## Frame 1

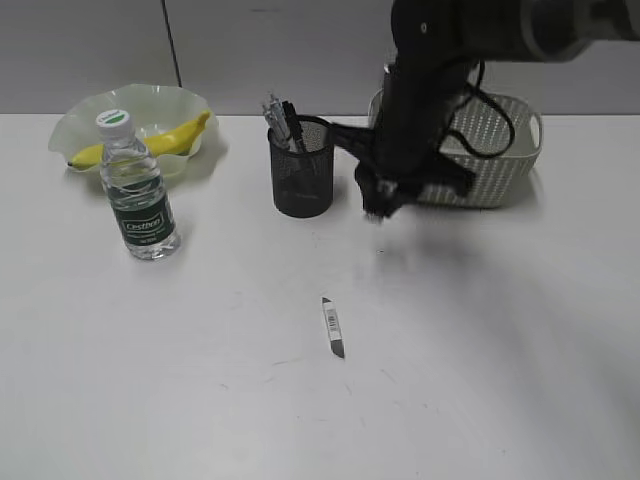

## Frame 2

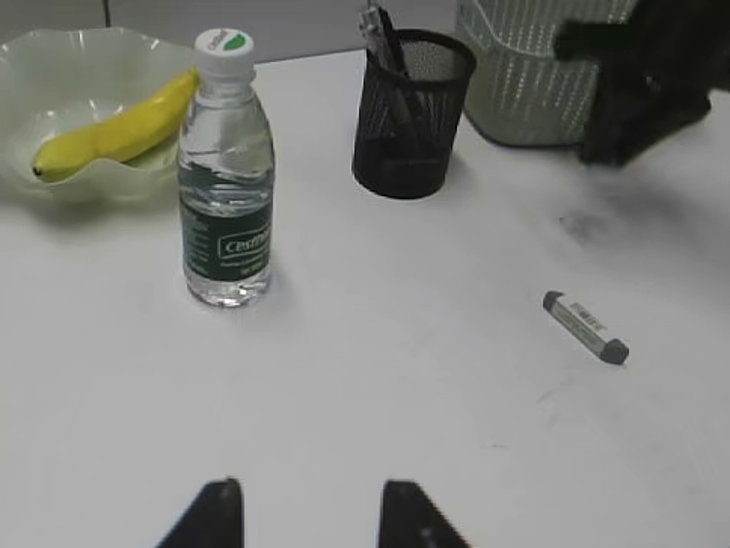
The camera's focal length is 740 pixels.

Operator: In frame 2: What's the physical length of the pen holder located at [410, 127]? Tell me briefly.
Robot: I'd put the pen holder located at [410, 127] at 12 centimeters.
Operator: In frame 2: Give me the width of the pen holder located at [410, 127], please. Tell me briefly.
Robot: Around 7 centimeters across.
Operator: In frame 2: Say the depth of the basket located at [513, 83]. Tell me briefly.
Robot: The basket located at [513, 83] sits about 60 centimeters away.
